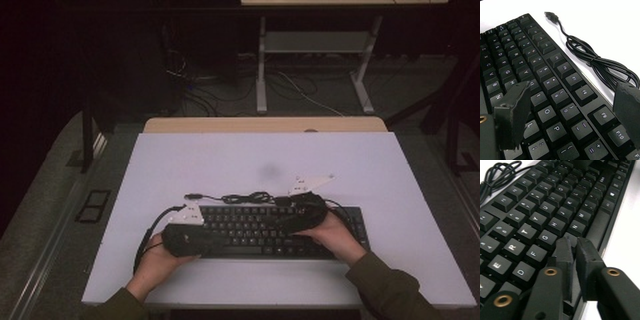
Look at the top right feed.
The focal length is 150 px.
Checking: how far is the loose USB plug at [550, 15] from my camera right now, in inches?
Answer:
10.2
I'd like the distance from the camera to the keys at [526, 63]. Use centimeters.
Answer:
18.2
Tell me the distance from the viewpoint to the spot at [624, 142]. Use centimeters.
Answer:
10.7
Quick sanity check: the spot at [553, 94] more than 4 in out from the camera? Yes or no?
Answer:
Yes.
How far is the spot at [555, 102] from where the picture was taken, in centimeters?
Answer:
13.6
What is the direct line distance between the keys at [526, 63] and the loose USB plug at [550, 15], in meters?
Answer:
0.126
